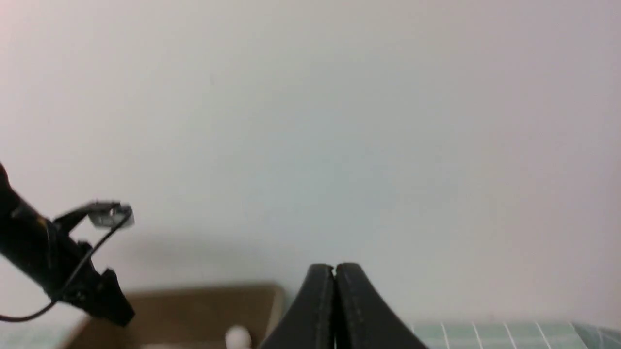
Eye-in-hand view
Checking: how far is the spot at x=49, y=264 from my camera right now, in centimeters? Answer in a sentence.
From the viewpoint of this photo, the spot at x=49, y=264 is 48.3 centimeters away.
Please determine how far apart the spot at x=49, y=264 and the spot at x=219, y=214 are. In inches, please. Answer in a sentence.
The segment joining the spot at x=49, y=264 and the spot at x=219, y=214 has a length of 9.8 inches.
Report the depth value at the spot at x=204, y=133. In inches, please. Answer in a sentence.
In this image, the depth of the spot at x=204, y=133 is roughly 25.1 inches.
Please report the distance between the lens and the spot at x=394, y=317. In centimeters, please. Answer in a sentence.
The depth of the spot at x=394, y=317 is 8.7 centimeters.
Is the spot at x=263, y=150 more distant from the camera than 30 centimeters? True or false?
True.
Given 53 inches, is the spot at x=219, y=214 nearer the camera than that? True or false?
True.
